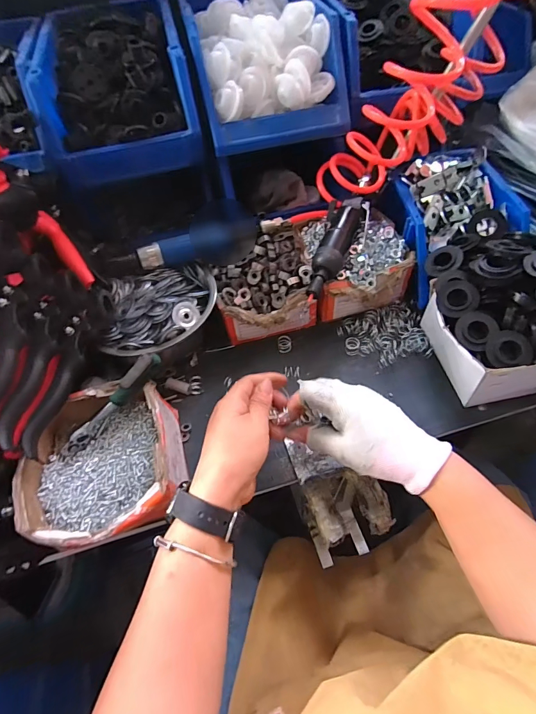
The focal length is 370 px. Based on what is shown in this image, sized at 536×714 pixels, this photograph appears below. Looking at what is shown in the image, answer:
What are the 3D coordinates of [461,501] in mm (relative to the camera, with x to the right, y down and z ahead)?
(160, 119, 302)

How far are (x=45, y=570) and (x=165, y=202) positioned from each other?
0.706 meters

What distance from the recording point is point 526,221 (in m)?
0.478

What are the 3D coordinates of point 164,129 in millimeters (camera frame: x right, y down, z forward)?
(-143, -315, 507)

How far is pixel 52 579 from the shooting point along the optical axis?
638mm

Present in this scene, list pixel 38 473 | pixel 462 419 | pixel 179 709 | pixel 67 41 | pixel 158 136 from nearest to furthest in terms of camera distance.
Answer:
pixel 179 709 → pixel 38 473 → pixel 462 419 → pixel 158 136 → pixel 67 41

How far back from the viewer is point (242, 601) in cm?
43.1

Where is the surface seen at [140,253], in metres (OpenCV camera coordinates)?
(-0.169, -0.138, 0.486)

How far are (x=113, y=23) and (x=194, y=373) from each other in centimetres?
53.3

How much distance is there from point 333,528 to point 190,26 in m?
0.668

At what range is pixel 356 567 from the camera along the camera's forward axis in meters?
0.539

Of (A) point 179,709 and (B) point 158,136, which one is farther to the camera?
(B) point 158,136

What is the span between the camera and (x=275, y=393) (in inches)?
15.03

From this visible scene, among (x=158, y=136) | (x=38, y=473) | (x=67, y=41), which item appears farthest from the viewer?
(x=67, y=41)

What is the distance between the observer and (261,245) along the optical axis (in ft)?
1.732

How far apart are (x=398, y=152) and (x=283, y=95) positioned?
0.589ft

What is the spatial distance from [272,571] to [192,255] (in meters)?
0.438

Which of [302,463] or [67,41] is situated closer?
[302,463]

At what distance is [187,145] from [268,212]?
16.1 cm

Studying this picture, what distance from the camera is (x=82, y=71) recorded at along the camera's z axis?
20.15 inches

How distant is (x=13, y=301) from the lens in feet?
1.238

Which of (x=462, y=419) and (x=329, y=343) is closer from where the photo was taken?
(x=462, y=419)

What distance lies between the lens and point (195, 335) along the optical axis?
0.511 meters
